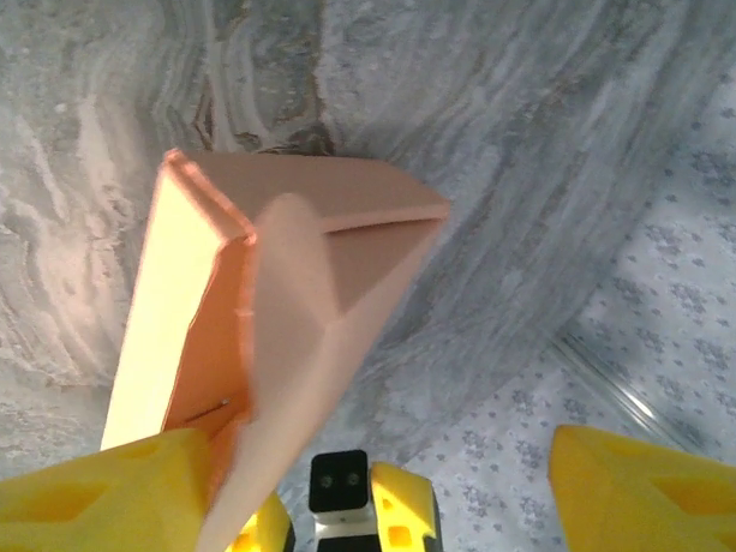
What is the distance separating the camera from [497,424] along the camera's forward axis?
0.798 metres

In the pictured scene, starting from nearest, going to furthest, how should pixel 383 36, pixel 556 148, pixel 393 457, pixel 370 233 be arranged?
1. pixel 370 233
2. pixel 383 36
3. pixel 556 148
4. pixel 393 457

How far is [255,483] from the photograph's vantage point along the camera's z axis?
123mm

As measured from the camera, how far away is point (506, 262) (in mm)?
388

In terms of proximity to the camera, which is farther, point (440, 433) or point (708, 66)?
point (440, 433)

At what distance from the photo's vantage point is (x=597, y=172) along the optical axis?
0.382 metres

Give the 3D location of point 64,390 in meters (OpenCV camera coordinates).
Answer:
(-0.120, 0.045, 0.184)

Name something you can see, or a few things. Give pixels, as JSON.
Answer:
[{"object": "box", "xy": [304, 263]}]

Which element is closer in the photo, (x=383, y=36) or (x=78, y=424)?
(x=383, y=36)

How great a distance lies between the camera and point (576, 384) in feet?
2.724

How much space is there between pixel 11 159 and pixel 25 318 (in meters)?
0.059

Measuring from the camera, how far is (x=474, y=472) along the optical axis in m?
0.753

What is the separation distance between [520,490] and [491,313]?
1.388ft

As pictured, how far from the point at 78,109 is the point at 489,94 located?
175 millimetres

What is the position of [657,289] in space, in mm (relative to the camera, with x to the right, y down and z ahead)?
(392, 19, 632)

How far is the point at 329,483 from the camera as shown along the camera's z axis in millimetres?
312

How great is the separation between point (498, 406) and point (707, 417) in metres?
0.303

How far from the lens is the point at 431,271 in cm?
31.5
